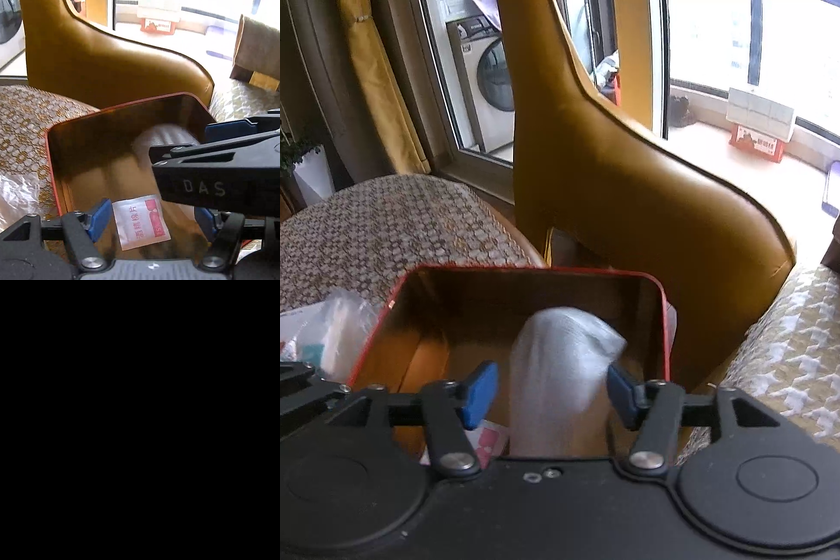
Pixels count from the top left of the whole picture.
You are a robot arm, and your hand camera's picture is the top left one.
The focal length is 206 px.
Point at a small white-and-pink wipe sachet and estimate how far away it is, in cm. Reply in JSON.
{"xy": [141, 221], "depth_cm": 18.4}
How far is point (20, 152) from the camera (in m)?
0.245
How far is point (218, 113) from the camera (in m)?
0.440
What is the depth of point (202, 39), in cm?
179.5
